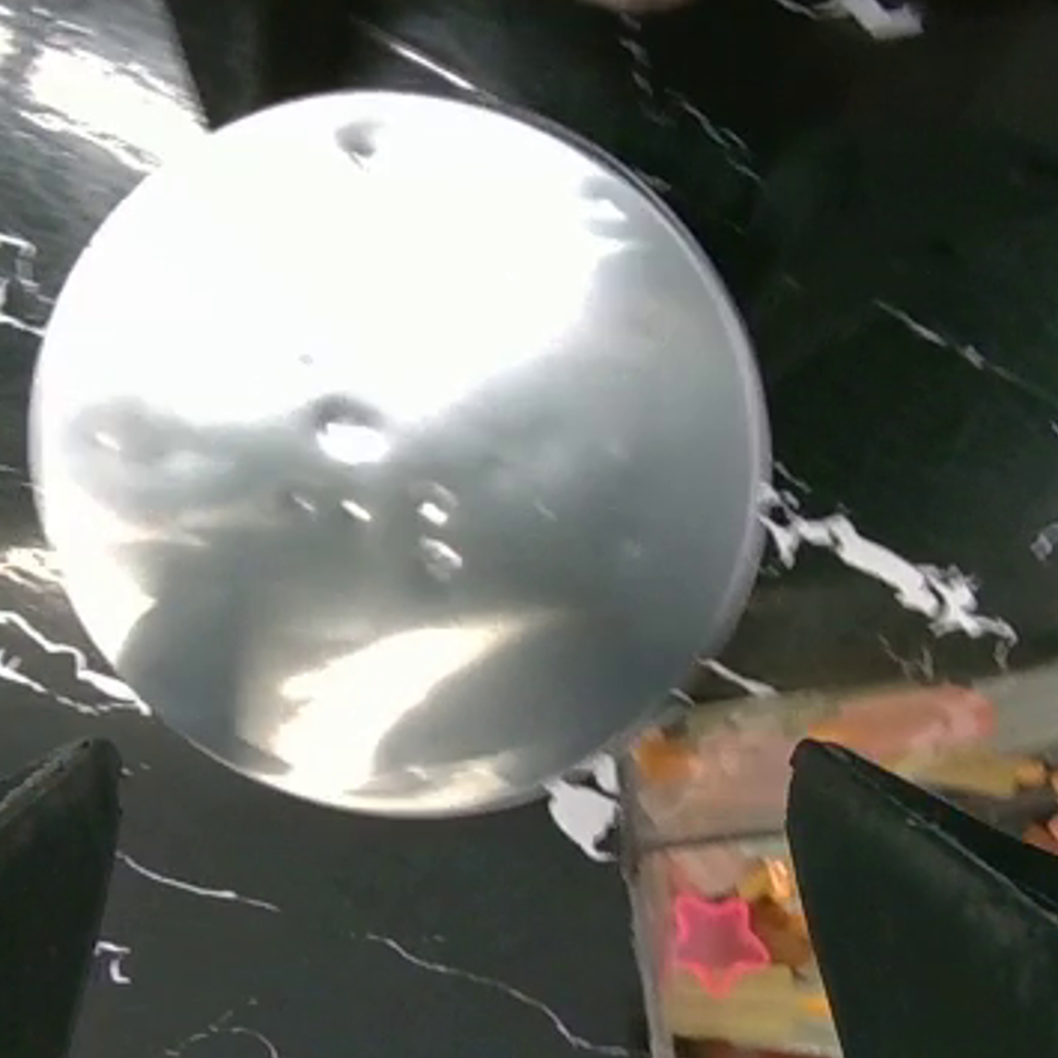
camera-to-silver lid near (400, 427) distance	5.1 inches.
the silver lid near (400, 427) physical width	3.2 inches.
